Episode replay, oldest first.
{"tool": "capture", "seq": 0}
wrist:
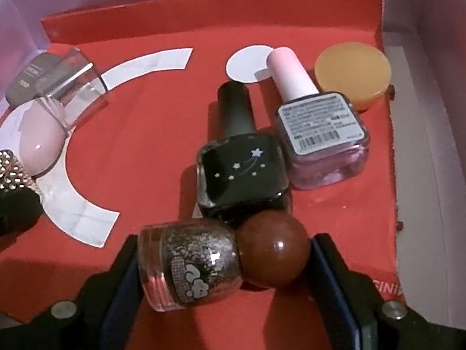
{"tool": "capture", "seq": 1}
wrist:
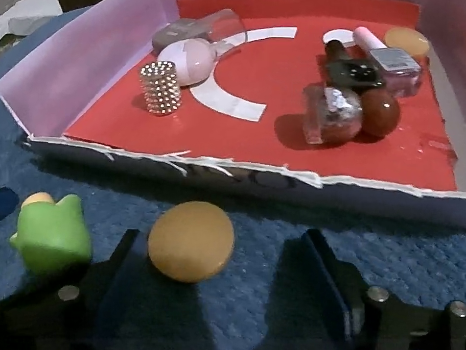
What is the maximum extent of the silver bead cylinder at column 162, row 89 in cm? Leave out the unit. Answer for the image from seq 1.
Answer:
3.9
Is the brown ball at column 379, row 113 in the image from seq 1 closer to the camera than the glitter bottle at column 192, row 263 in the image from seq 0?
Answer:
No.
